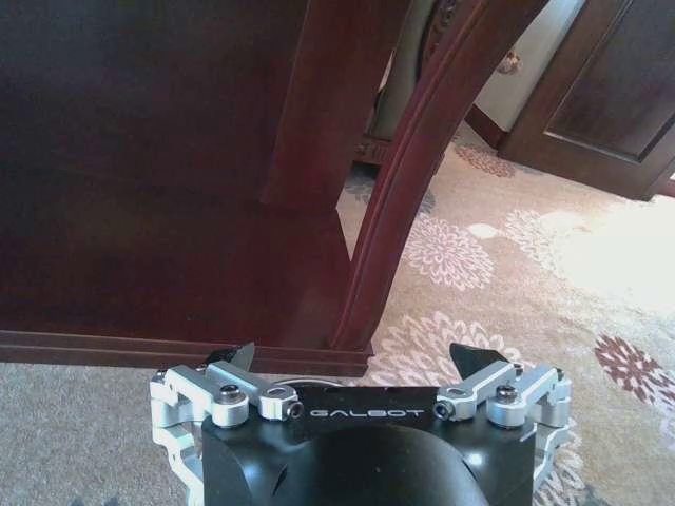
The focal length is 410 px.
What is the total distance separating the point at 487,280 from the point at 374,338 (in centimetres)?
45.5

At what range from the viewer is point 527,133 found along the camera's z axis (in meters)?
1.882

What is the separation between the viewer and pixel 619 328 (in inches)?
45.51

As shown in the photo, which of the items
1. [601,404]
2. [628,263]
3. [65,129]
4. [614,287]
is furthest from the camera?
[628,263]

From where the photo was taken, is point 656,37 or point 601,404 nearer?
point 601,404

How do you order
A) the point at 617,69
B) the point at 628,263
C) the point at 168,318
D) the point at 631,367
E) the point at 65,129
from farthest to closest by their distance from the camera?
the point at 617,69 > the point at 628,263 > the point at 631,367 > the point at 65,129 > the point at 168,318

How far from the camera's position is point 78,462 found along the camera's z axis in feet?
1.755

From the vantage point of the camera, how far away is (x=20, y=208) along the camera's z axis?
0.742 metres

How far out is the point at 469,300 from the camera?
1046 millimetres

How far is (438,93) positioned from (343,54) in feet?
1.224

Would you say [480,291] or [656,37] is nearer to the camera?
[480,291]

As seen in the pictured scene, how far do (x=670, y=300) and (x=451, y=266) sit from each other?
851 mm

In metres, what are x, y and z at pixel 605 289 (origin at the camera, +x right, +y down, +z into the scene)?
(0.871, 0.110, 1.300)

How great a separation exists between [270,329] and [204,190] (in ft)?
1.289

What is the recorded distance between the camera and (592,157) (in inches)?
75.89

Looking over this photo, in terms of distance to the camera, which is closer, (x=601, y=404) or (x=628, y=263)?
(x=601, y=404)

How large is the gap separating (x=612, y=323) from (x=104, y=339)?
1.272 metres

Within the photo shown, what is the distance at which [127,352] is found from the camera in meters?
0.631

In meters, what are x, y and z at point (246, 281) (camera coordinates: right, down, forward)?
(-0.162, 0.051, 0.775)

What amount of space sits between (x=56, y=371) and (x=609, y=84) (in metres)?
2.147

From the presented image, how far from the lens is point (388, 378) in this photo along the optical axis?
0.786m

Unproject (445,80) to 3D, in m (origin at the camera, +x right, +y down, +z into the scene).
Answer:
(0.132, -0.204, 0.480)

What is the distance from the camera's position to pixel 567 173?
197.4 cm
